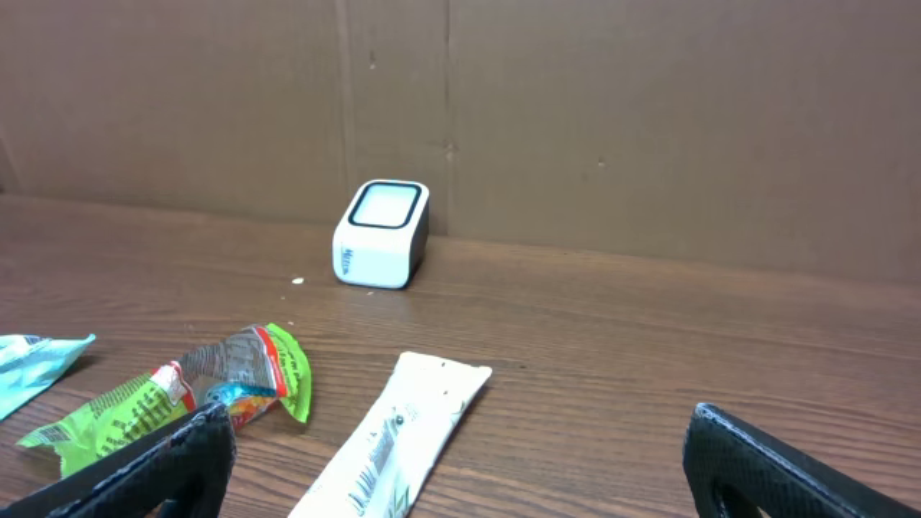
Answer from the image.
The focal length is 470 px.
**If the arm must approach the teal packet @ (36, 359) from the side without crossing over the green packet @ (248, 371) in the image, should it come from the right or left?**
Left.

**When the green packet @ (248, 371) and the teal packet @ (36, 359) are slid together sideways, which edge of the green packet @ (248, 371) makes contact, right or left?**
Left.

